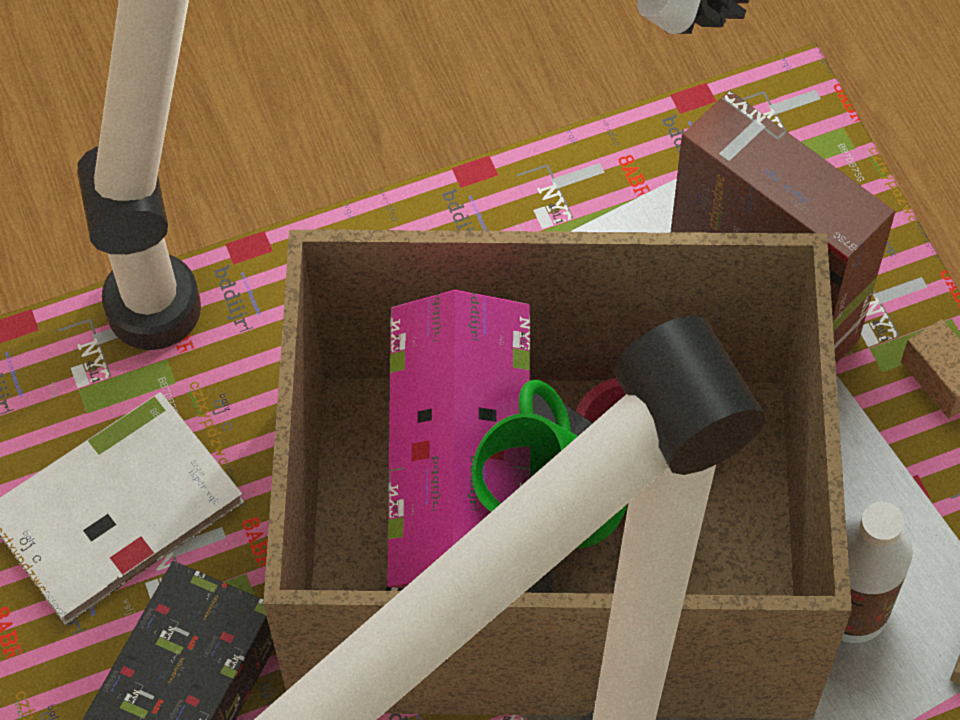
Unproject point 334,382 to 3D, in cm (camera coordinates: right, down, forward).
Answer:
(-12.1, 1.9, 184.4)

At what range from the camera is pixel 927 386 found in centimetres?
182.7

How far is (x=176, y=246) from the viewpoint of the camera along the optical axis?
2.651m

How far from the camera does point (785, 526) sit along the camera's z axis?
1.777 m

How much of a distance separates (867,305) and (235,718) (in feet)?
1.976

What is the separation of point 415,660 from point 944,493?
0.801 meters

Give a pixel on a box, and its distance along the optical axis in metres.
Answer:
[936, 365], 1.803 metres

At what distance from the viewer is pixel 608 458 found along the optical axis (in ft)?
3.528

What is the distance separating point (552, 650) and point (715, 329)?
32.0 cm

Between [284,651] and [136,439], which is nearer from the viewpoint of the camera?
[284,651]

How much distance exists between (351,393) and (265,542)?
14.8 centimetres

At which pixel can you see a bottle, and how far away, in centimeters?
[875,568], 162.1 centimeters

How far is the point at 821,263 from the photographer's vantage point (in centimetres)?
164.0

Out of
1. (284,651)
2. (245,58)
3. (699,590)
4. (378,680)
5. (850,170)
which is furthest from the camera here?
(245,58)

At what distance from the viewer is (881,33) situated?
9.143ft

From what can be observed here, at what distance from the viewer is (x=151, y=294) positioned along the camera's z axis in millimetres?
1815

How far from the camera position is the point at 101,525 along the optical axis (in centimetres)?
177.1

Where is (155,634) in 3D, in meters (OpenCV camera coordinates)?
(-0.244, 0.207, 1.675)

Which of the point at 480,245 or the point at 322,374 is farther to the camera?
the point at 322,374
